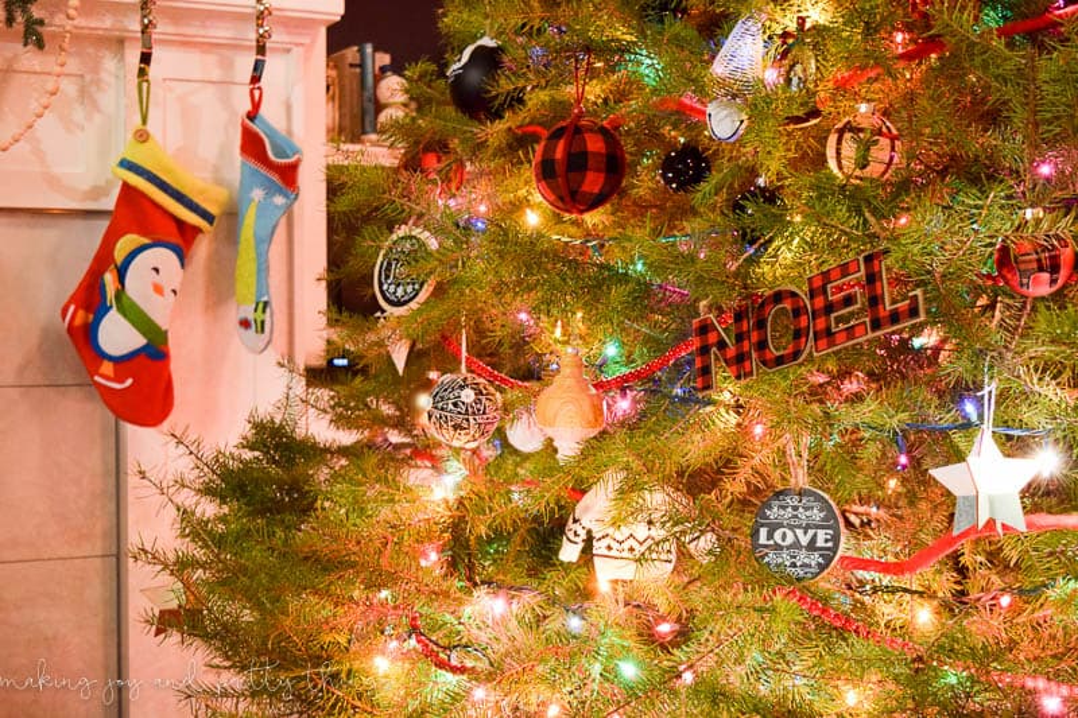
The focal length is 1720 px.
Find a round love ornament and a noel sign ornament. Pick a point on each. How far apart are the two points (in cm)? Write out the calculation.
Round love ornament: pixel (798, 534), depth ≈ 143.9 cm
Noel sign ornament: pixel (806, 322), depth ≈ 139.8 cm
Difference across the image ≈ 17.6 cm
Depth difference = 143.9 - 139.8 = 4.1 cm
Distance = √(difference across the image² + depth difference²) = √(17.6² + 4.1²) = 18.1 cm
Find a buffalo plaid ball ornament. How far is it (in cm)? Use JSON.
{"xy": [578, 158], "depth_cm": 159.9}
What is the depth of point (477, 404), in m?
1.77
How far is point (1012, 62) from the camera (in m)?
1.31
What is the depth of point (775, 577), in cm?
142.2
